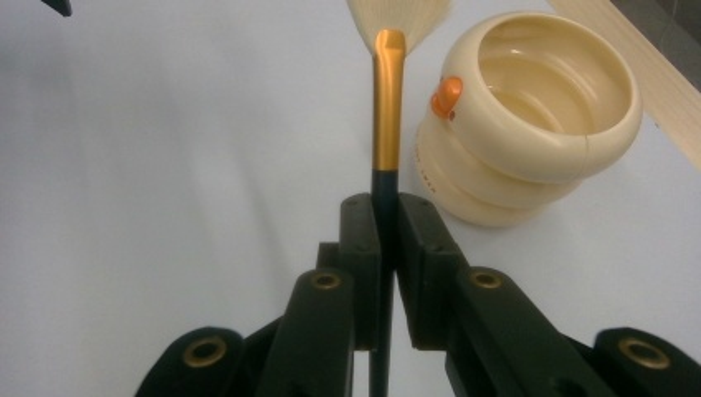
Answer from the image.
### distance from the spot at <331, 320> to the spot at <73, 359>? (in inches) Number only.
8.7

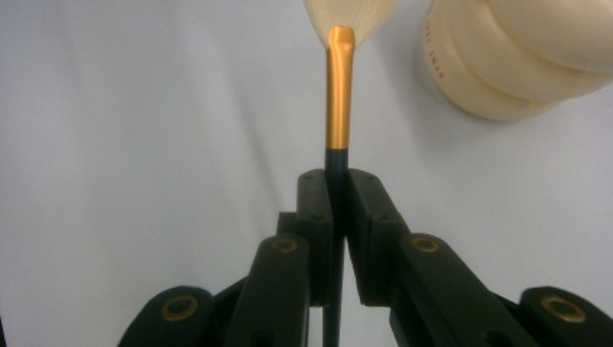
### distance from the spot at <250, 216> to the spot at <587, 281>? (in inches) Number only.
8.6

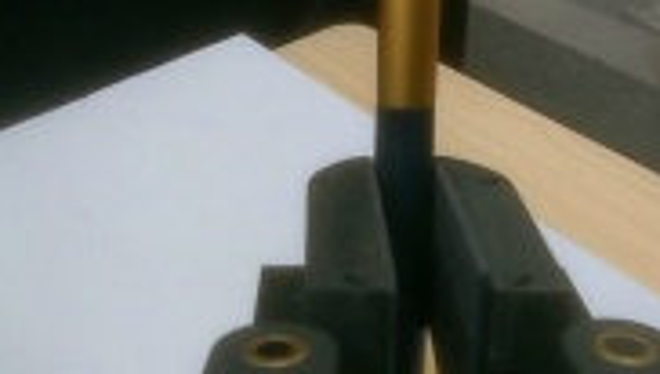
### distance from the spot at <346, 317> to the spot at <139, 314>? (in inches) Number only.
12.0

